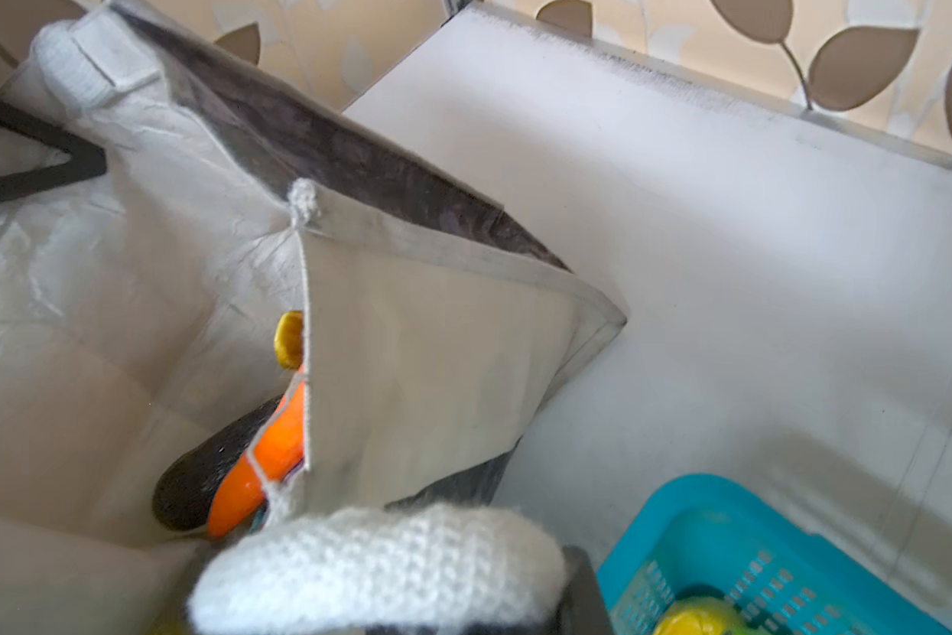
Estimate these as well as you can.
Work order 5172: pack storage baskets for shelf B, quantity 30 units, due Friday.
How long is the thing at (379, 570) from one end to the other? It's 0.057 m long.
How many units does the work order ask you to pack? The work order asks for 30 units.
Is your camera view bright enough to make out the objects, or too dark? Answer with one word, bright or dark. Bright
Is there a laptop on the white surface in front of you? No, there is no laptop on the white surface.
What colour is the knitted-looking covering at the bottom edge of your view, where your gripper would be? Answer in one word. White
